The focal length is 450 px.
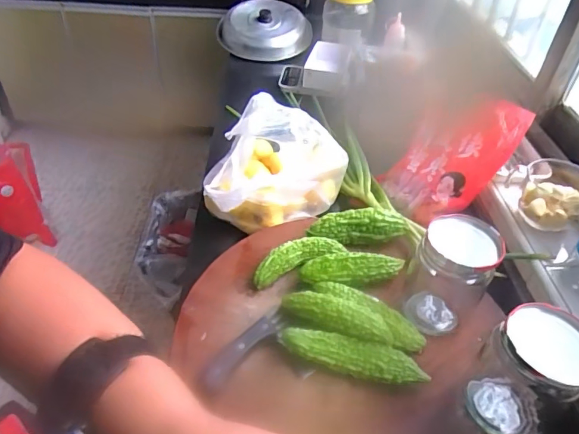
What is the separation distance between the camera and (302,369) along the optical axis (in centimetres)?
54.2

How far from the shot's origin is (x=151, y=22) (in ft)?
7.770

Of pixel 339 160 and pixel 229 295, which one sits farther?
pixel 339 160

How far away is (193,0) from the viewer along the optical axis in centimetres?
221.2

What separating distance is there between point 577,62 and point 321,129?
0.459 meters

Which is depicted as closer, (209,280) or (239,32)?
(209,280)

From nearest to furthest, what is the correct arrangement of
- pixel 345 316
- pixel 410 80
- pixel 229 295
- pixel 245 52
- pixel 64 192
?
pixel 345 316
pixel 229 295
pixel 410 80
pixel 245 52
pixel 64 192

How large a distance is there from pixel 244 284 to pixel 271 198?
184mm

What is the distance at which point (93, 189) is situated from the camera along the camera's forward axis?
2.300m

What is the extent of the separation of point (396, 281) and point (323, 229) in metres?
0.134

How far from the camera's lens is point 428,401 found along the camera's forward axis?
525mm

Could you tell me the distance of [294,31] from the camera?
4.748 feet

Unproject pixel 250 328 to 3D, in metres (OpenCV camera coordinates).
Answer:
(-0.049, 0.141, 0.565)

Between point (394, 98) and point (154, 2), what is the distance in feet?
5.466

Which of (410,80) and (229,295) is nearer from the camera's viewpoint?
(229,295)

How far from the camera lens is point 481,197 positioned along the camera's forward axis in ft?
2.547

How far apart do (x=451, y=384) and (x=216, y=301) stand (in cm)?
31.7

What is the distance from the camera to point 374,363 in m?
0.519

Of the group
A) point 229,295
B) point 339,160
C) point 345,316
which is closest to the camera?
point 345,316

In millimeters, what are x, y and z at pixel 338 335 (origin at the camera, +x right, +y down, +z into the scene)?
(58, 143, 537)

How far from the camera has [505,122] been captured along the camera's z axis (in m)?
0.746

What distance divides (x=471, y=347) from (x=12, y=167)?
1764 millimetres

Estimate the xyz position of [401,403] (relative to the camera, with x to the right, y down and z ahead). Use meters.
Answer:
(0.130, 0.216, 0.519)
